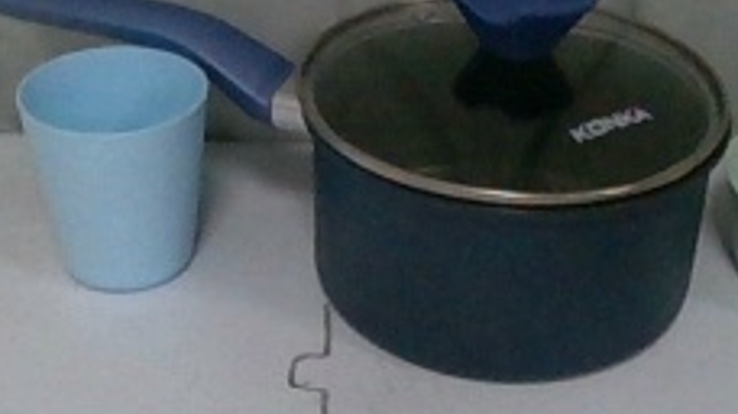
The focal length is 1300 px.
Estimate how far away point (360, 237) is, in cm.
49.7
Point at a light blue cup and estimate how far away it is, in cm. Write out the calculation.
Position in the image: (121, 101)
Edge pixels: (111, 46), (111, 289)
Apparent size = 289 - 46 = 243 px
Physical size ~ 10.4 cm
Distance from the camera = focal length * physical size / apparent size = 1300 * 10.4 / 243 = 55.6 cm
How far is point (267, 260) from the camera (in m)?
0.573
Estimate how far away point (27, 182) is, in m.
0.624
